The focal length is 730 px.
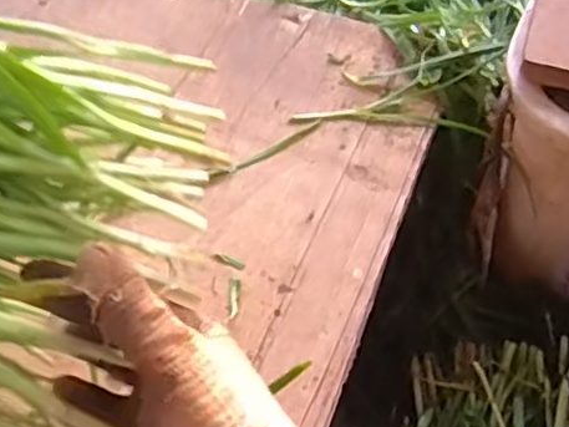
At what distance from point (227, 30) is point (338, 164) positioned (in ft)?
0.645

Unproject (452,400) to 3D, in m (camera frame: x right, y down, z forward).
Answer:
(0.160, 0.175, 0.674)

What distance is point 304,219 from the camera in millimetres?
613

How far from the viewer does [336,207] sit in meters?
0.617

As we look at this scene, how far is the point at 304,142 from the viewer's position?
0.655 m

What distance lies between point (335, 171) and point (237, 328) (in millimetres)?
164

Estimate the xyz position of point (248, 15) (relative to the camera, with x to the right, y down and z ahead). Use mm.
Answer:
(-32, -199, 742)

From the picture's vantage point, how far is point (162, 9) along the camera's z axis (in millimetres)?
753

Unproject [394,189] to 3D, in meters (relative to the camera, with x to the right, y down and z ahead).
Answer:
(0.097, -0.021, 0.624)

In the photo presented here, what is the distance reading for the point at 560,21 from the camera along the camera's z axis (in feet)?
1.834

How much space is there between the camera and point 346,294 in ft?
1.889

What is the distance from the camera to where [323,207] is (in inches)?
24.33

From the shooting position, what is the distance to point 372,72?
68.8cm

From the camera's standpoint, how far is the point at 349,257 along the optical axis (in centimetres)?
59.2
